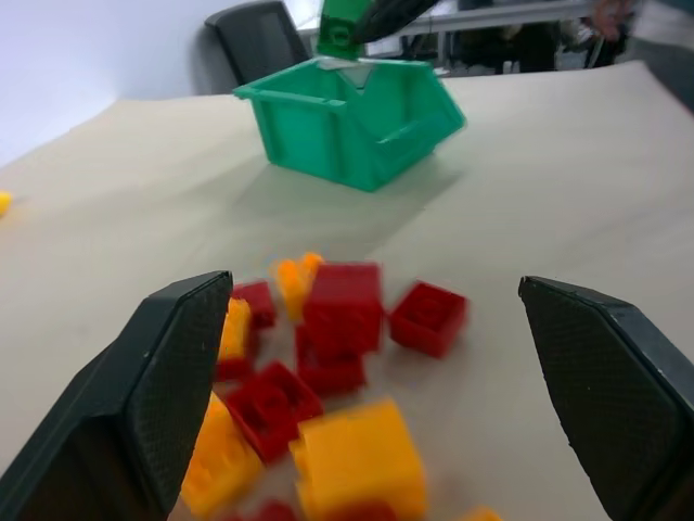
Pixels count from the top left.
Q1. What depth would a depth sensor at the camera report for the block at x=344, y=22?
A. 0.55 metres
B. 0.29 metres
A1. B.

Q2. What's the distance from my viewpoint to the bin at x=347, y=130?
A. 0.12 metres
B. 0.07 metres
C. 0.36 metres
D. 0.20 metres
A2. C.

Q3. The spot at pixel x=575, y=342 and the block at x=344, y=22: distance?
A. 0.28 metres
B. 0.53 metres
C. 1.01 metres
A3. A.

